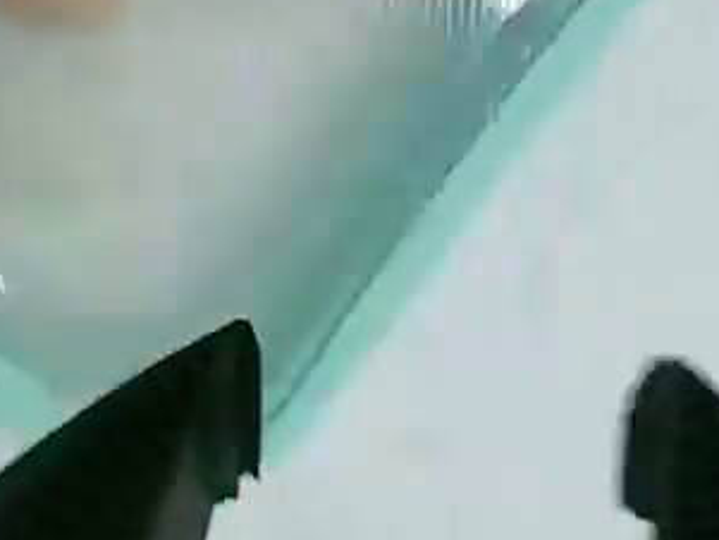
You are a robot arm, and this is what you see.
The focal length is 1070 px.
Between the spot at pixel <72, 80> and the spot at pixel <478, 314>, which is further from where the shot was taken? Reply in plain English. The spot at pixel <478, 314> is the farther one.
Can you estimate how far the spot at pixel <266, 199> is from the spot at pixel <380, 531> in inches? Reply in plain English. Roughly 2.7 inches in a straight line.
Please estimate how far the spot at pixel <435, 483> lies from the spot at pixel <478, 314>. In inches, please. Reply in plain English. Somewhere around 1.4 inches.
Tell me the distance from the viewpoint to the spot at pixel <266, 199>. In inches, please. Reply in plain English. I'd estimate 7.7 inches.
please estimate depth for the spot at pixel <435, 483>
In inches, please. Reply in plain English. That's 8.6 inches.
What's the distance from my viewpoint to the spot at pixel <529, 230> in inches? Reply in plain English. Roughly 8.1 inches.
how far away is the spot at pixel <53, 364> from the camera in this shot
In inches, please. Reply in plain English. The camera is 7.4 inches from the spot at pixel <53, 364>.
